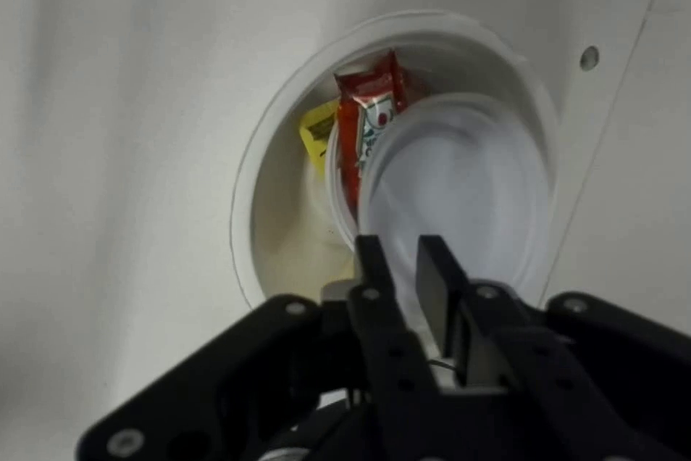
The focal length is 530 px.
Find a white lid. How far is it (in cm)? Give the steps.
Pixel: (453, 186)
Opposite edges: (363, 234), (546, 169)
Size in pixels = sqrt((546 - 363)**2 + (234 - 169)**2) = 194 px
Physical size ~ 8.0 cm
Depth = focal length * physical size / size in pixels = 530 * 8.0 / 194 = 21.9 cm
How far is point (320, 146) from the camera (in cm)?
23.5
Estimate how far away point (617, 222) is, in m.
0.36
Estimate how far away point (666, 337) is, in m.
0.11
